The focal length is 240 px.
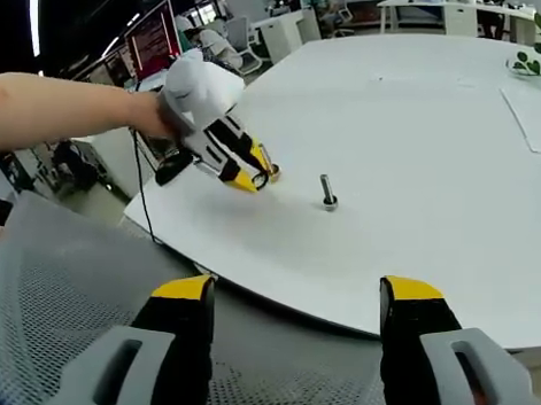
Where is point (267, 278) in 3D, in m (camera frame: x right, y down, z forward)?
(-0.005, 0.097, 0.300)

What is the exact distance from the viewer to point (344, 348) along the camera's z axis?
0.667ft

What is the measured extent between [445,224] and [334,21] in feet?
16.95

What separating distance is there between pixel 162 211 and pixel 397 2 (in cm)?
337.1

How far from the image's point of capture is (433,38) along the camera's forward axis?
0.68 metres

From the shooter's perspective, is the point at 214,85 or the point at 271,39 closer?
the point at 214,85

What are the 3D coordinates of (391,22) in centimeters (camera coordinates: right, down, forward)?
(242.7, -361.4, 345.3)

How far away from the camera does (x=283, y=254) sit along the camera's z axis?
12.42 inches

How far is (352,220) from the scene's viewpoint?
31.0 cm

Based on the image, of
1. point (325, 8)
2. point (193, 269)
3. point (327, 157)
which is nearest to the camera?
point (193, 269)

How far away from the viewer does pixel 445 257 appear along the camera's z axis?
22.3 centimetres

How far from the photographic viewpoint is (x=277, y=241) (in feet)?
1.09

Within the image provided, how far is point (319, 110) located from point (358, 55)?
0.43m

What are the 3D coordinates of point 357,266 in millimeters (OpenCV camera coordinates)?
(100, 77, 265)

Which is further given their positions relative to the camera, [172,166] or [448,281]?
[172,166]

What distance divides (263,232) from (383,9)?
11.313 ft

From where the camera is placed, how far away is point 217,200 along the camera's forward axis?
440mm

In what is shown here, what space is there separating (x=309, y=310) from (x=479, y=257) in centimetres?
21.0

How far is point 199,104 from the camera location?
20.9 centimetres

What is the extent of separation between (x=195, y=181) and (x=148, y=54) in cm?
60.5

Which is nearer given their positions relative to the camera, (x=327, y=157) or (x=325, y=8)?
(x=327, y=157)

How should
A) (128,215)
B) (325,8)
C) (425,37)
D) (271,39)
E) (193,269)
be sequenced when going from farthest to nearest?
1. (325,8)
2. (271,39)
3. (425,37)
4. (128,215)
5. (193,269)

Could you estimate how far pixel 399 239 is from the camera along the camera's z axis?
0.869 feet
